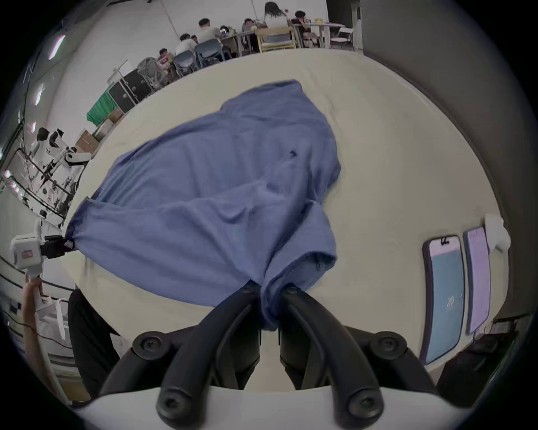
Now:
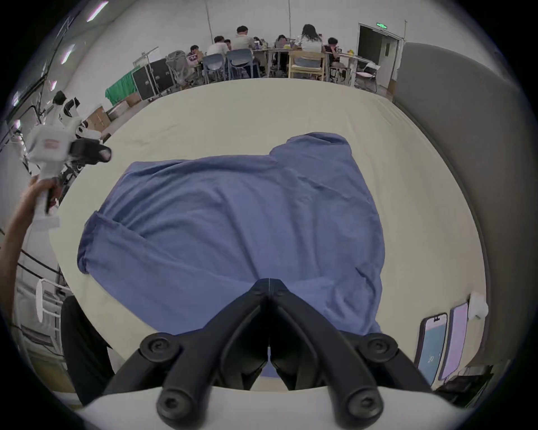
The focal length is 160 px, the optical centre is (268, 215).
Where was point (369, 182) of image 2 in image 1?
[323, 110]
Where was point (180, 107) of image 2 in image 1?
[155, 103]
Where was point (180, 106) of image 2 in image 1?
[155, 102]
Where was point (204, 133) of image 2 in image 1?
[173, 114]
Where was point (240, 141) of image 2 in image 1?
[201, 110]
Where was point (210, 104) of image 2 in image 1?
[180, 92]
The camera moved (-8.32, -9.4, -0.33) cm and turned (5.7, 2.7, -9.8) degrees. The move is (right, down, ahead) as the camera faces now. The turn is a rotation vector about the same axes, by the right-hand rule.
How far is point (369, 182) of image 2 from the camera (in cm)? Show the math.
Same point in image 1: (323, 110)
Lens distortion: too large to triangulate
Depth ~ 29.1 cm
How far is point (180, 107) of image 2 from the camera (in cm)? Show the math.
Same point in image 1: (155, 103)
Lens distortion: too large to triangulate
Depth ~ 64.1 cm
